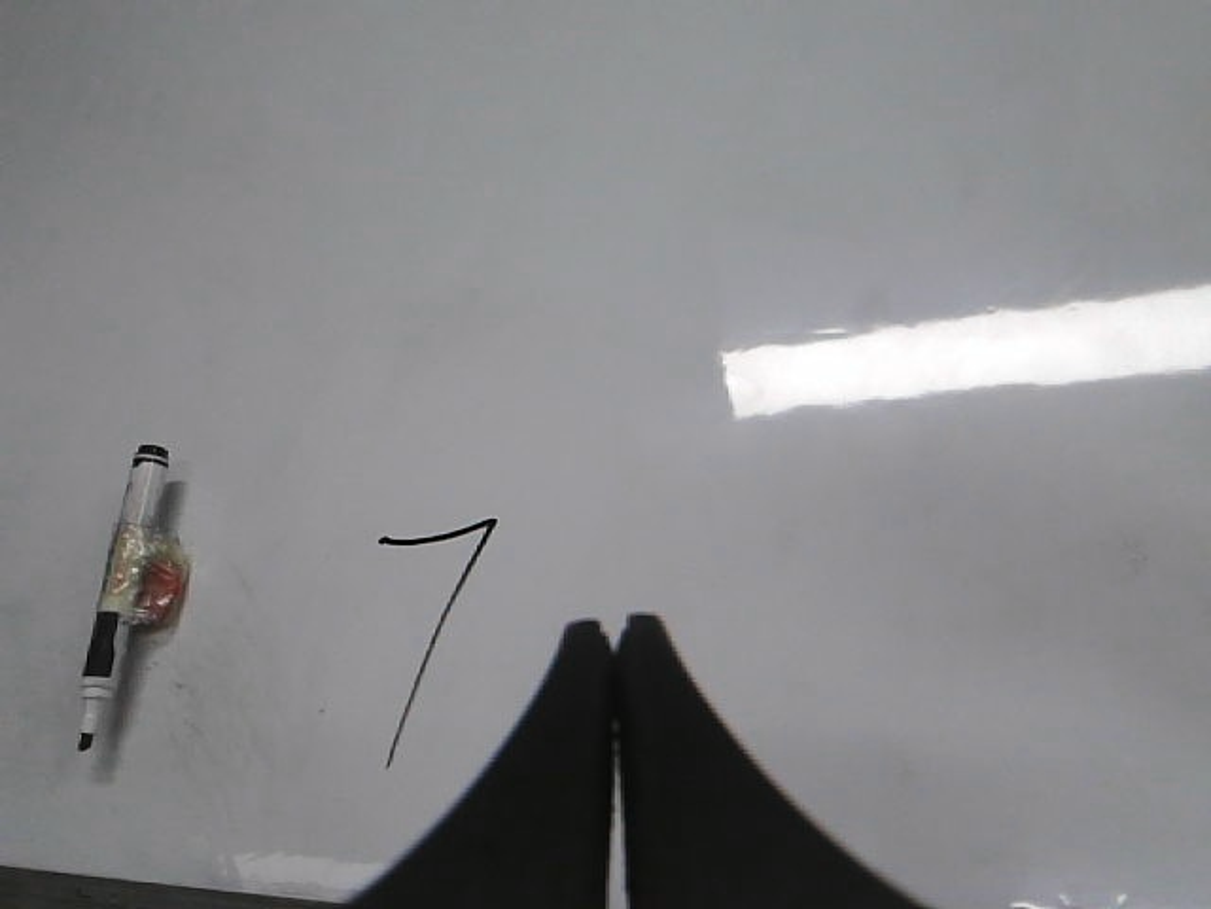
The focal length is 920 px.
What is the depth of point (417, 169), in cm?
49.8
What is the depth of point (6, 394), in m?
0.533
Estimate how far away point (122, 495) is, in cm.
47.5
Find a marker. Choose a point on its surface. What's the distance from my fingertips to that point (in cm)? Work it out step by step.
Where the fingertips would meet: pixel (618, 686), depth ≈ 11.7 cm
Marker: pixel (120, 588), depth ≈ 42.0 cm
Forward = object depth − fingertip depth = 42.0 − 11.7 = 30.3 cm
Right of the fingertips ≈ -22.2 cm
Down from the fingertips ≈ 3.7 cm
Total distance = √(forward² + right² + down²) = √(30.3² + (-22.2)² + 3.7²) = 37.7 cm
